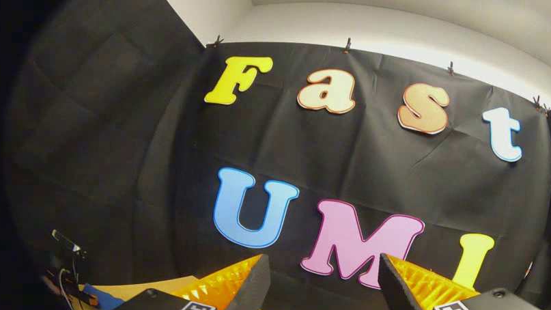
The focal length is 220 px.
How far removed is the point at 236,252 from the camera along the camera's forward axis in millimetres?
763

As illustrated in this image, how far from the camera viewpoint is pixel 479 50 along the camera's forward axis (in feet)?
2.978

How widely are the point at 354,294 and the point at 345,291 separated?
0.115 ft

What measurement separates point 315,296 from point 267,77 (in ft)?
3.491

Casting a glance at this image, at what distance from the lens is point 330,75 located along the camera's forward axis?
0.889m

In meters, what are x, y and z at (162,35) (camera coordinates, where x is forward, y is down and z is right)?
(0.929, -0.751, -0.688)

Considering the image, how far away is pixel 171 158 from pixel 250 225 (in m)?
0.554

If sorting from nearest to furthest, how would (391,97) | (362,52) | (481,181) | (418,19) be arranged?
(481,181)
(391,97)
(362,52)
(418,19)

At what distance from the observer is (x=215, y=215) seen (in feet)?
2.715

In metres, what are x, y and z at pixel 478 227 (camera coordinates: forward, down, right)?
(0.447, 0.275, 0.662)

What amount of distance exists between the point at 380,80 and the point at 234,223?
89.7cm

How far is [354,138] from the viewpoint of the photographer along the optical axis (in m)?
0.742

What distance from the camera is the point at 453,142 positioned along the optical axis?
59.0 cm

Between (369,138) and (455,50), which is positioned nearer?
(369,138)

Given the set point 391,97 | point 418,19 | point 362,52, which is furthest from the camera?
point 418,19

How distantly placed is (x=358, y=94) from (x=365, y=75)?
0.441ft

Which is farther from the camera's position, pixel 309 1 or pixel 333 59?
pixel 309 1

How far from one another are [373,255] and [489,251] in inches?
17.61

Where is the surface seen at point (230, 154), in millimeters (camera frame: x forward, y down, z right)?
(884, -2, -186)

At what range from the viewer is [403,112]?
711 mm

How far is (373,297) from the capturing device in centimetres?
52.8

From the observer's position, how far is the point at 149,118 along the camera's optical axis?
0.965m

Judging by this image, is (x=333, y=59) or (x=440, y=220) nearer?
(x=440, y=220)
